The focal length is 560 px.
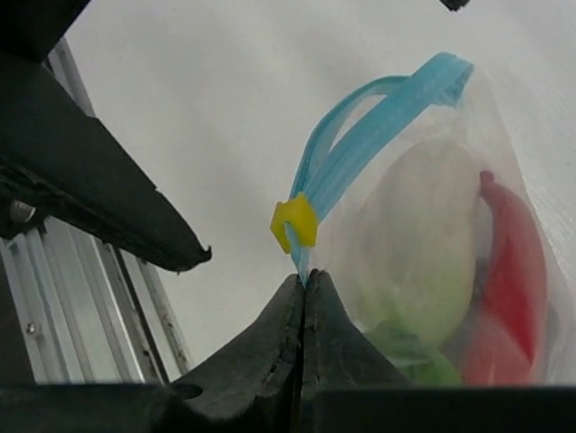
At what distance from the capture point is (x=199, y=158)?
432mm

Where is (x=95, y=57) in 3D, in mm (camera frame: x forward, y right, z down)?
(518, -173, -144)

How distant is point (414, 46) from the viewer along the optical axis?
1.229ft

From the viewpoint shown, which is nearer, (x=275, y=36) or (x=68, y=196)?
(x=68, y=196)

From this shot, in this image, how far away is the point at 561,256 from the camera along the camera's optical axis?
0.974 feet

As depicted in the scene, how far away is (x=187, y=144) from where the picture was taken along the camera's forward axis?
0.44m

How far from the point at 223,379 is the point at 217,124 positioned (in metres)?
0.37

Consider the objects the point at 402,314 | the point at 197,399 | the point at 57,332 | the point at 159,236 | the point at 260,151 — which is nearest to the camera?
the point at 197,399

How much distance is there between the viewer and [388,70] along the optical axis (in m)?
0.38

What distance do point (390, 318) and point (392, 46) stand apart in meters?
0.22

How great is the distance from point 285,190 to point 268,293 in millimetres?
71

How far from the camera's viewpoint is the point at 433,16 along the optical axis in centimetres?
37.4

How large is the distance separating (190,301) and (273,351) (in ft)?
1.04

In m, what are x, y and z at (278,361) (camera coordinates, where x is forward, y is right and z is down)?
(0.089, -0.001, 0.023)

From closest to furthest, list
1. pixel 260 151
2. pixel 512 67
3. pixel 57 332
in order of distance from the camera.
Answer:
pixel 512 67 → pixel 260 151 → pixel 57 332

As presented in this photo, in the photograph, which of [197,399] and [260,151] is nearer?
[197,399]

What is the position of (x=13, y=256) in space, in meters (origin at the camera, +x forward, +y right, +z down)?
(0.491, -0.232, 0.034)

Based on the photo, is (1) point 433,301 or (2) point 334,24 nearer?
(1) point 433,301

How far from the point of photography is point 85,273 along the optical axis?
0.45m

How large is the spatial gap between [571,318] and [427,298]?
10.1cm

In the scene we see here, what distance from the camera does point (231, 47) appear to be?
44.9cm

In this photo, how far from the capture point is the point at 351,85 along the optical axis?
1.275ft

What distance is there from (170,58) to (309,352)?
0.42m
